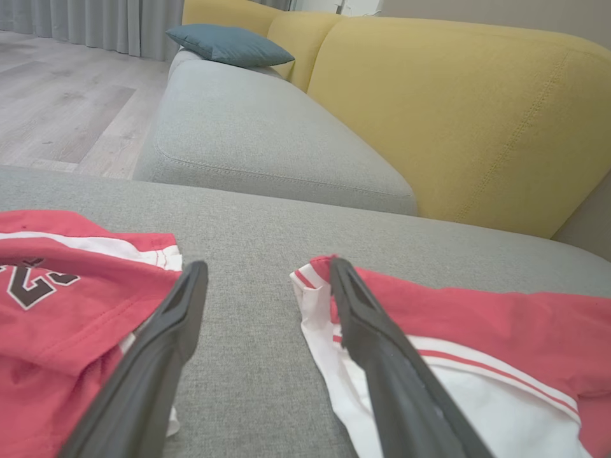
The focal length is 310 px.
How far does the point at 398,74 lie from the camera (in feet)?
2.873

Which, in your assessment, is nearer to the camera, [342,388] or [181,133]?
[342,388]

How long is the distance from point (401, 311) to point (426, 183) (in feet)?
1.920

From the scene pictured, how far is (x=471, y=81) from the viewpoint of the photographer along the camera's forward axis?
2.162 ft

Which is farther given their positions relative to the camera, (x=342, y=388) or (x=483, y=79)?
(x=483, y=79)

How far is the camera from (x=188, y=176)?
19.10 inches

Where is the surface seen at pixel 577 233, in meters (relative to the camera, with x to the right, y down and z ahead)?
(0.597, 0.010, 0.737)

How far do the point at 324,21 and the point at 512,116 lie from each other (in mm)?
1214

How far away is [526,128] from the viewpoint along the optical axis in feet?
1.884

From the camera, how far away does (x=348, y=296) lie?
0.088 metres

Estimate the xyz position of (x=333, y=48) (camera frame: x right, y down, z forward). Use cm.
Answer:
(10.8, -72.1, 128.6)

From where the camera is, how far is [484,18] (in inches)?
40.82

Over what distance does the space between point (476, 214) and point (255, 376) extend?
620mm

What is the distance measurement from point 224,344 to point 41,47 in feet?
10.830

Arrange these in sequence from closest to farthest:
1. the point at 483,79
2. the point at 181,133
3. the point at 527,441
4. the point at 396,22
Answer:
the point at 527,441 < the point at 181,133 < the point at 483,79 < the point at 396,22

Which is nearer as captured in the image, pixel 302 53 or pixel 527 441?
pixel 527 441

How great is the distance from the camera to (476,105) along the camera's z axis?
638mm

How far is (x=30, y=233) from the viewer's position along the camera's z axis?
176 mm

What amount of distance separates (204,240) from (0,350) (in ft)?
0.509

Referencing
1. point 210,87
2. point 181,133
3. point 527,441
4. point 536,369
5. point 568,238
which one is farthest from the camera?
point 210,87

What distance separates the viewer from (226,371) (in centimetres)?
16.2

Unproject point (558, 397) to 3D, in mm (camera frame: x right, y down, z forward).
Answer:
(149, 100, 190)

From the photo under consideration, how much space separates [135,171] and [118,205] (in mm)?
305
